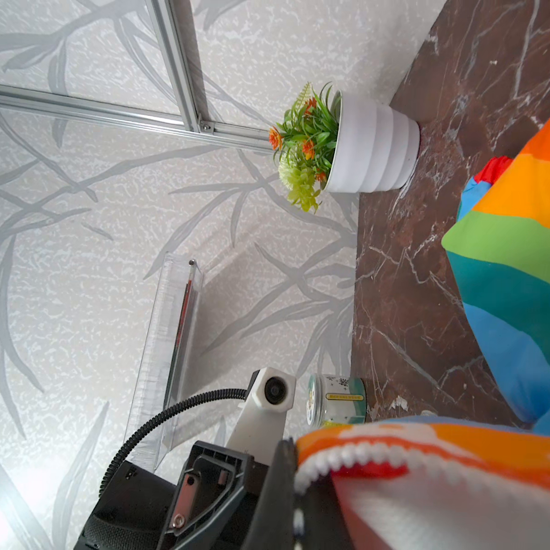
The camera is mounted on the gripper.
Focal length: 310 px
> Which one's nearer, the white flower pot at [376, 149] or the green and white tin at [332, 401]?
white flower pot
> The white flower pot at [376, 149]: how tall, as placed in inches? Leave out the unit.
4.2
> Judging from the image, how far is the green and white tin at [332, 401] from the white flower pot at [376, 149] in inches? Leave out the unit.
14.2
